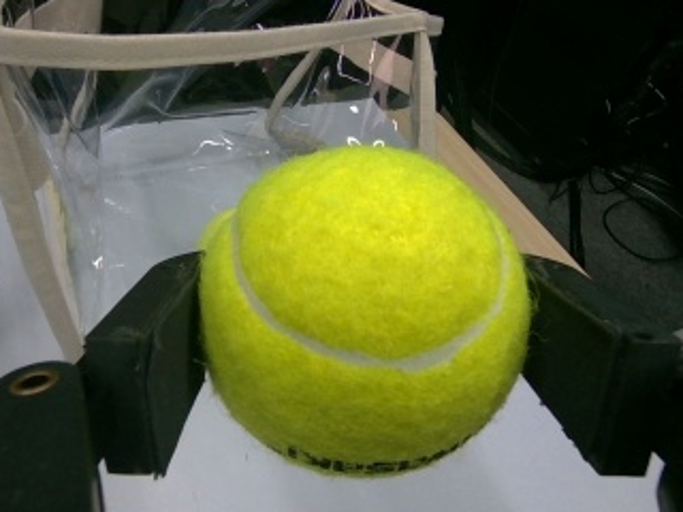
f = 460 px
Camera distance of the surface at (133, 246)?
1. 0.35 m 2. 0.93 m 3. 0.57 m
1
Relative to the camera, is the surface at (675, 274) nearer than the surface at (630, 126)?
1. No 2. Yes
2
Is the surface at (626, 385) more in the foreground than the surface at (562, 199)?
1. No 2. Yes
2
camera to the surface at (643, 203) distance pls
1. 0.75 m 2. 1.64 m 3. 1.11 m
2
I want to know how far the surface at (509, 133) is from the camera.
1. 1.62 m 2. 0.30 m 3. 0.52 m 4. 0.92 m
1
